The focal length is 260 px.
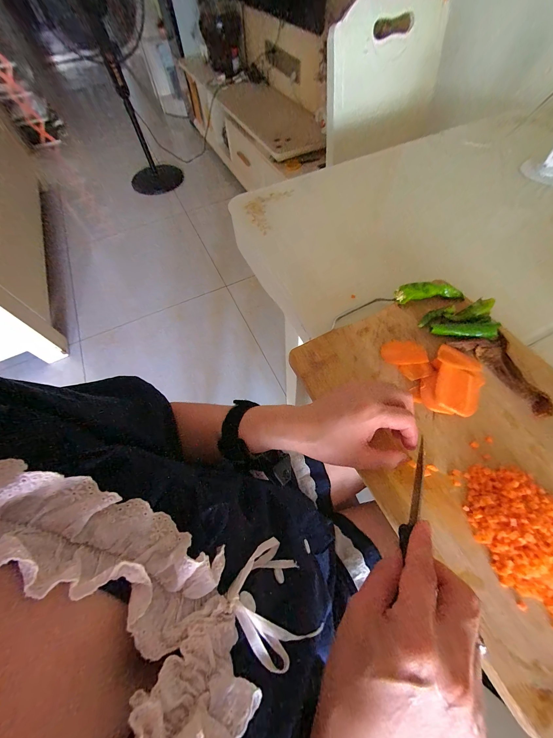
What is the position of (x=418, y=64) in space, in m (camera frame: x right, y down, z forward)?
(0.409, -0.877, 0.749)

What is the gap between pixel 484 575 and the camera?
210 millimetres

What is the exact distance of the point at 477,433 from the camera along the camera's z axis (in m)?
0.26

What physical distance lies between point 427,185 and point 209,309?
1095 mm

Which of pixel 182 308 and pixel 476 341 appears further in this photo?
pixel 182 308

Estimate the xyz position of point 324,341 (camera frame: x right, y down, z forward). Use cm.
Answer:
(5.9, -3.3, 31.9)

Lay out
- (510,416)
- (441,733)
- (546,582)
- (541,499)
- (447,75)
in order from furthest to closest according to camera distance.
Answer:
(447,75)
(510,416)
(541,499)
(546,582)
(441,733)

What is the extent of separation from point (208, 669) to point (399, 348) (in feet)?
1.03

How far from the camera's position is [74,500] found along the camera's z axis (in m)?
0.15

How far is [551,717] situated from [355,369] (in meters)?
0.28

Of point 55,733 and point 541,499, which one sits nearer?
point 55,733

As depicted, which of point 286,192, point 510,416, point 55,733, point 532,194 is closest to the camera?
point 55,733

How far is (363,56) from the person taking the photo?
695 millimetres

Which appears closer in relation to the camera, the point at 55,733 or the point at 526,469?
the point at 55,733

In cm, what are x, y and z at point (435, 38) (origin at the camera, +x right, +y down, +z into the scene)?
(44.1, -91.5, 72.0)

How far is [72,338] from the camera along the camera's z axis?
1.38 meters

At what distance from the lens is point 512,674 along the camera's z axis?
18.4 centimetres

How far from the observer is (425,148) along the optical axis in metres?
0.60

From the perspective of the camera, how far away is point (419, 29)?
2.319ft

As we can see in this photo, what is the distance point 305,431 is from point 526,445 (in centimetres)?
22.1

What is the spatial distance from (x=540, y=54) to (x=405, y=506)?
3.574ft

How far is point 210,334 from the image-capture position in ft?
4.70

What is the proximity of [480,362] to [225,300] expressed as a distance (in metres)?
1.28
